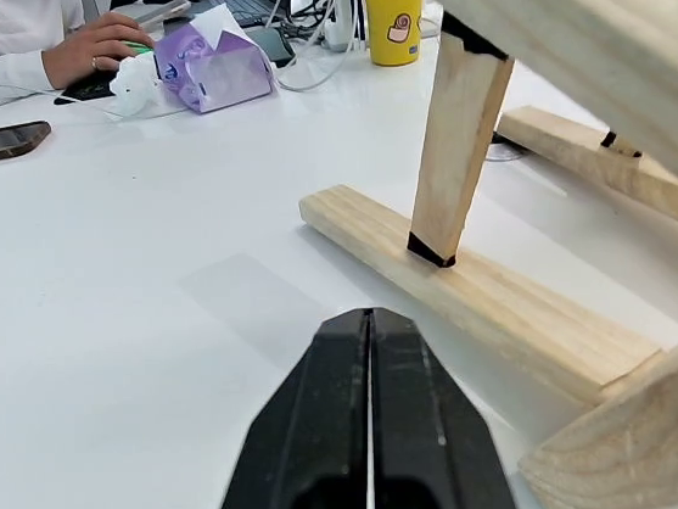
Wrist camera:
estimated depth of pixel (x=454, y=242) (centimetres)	18.2
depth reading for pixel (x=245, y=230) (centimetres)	28.5
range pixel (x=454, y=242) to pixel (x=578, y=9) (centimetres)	10.6
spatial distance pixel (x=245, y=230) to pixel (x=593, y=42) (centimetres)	23.7
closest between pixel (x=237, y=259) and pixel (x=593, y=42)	pixel (x=593, y=42)
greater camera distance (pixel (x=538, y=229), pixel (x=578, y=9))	pixel (x=538, y=229)
